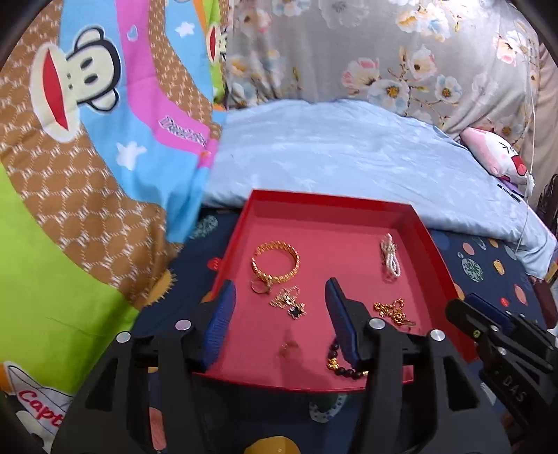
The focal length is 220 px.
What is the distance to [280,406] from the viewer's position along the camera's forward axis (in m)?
0.129

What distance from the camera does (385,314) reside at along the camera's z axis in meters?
0.196

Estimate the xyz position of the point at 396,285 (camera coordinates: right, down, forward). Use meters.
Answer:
(0.142, 0.071, 0.227)

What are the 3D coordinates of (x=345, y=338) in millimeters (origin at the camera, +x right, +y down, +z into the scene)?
(27, 46, 78)

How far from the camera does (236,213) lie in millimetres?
326

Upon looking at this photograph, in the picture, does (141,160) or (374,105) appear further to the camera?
(374,105)

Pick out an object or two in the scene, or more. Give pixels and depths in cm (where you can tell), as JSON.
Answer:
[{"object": "red tray", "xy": [324, 199], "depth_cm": 28.9}, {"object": "black-pendant chain", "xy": [289, 304]}]

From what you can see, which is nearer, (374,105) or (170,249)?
(170,249)

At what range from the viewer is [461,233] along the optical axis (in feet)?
0.998

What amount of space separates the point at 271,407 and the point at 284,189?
28.0cm

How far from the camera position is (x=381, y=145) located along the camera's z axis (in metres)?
0.539

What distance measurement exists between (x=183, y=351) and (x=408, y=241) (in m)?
0.306

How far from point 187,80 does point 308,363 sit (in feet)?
2.037

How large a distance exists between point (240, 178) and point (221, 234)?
102mm

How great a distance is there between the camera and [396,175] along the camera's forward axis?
0.387 meters

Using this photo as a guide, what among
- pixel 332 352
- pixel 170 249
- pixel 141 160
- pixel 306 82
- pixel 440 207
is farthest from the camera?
pixel 306 82

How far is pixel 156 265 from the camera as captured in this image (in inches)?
9.09

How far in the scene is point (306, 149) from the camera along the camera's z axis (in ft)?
1.462
